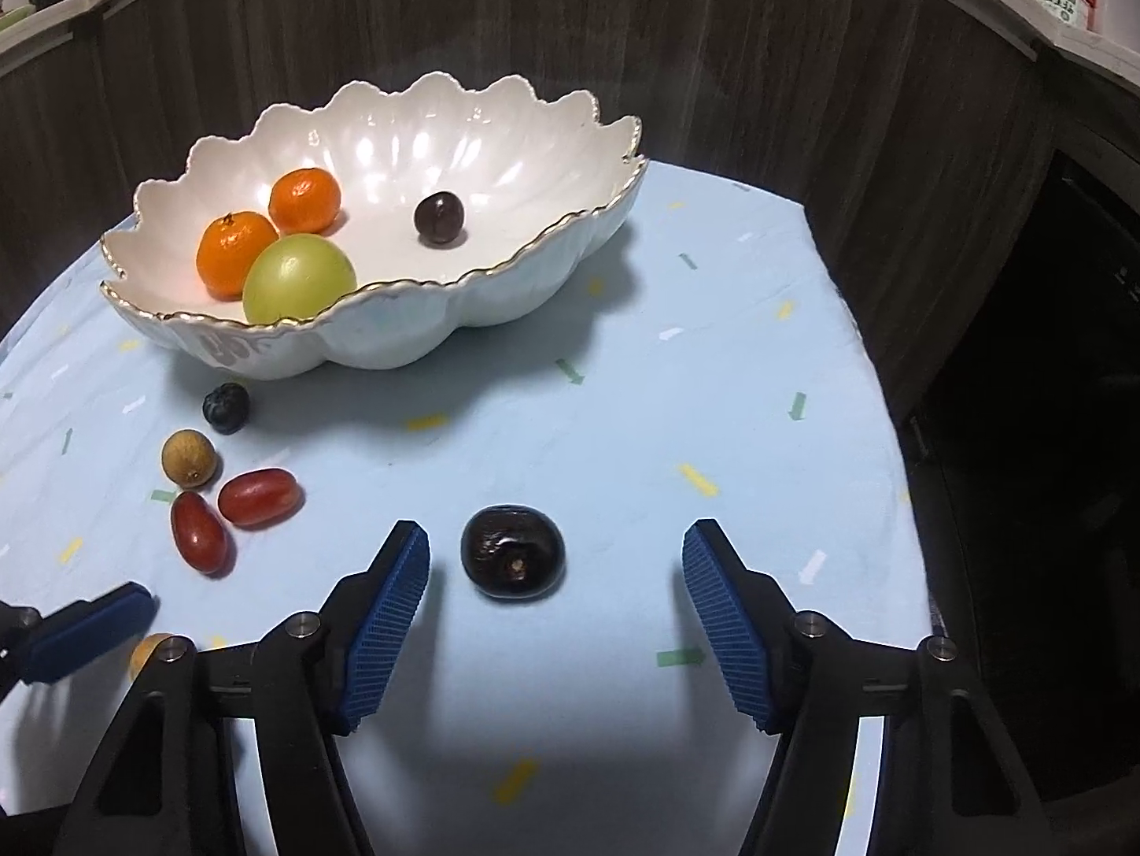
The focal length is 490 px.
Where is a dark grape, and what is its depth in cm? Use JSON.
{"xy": [440, 217], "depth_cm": 23.1}
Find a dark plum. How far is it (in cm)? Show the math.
Position in the image: (513, 552)
Edge pixels: (460, 553), (564, 553)
Apparent size = 564 − 460 = 104 px
True size ≈ 2.8 cm
Depth = focal length × true size / apparent size = 490 × 2.8 / 104 = 13.2 cm
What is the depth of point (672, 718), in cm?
10.9
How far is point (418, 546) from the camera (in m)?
0.112
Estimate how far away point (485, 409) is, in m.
0.180
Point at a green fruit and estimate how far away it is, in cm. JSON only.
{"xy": [298, 278], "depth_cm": 15.9}
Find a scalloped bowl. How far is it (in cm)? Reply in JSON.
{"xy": [407, 331], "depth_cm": 14.0}
